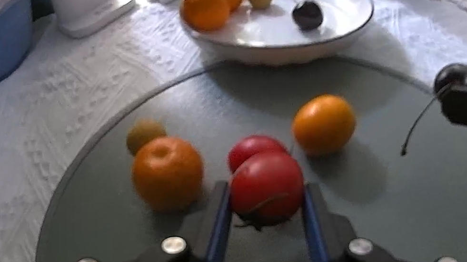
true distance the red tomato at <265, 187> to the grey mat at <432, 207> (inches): 4.1
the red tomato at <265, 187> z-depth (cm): 10.5
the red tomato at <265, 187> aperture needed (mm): 29
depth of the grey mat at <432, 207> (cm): 14.1
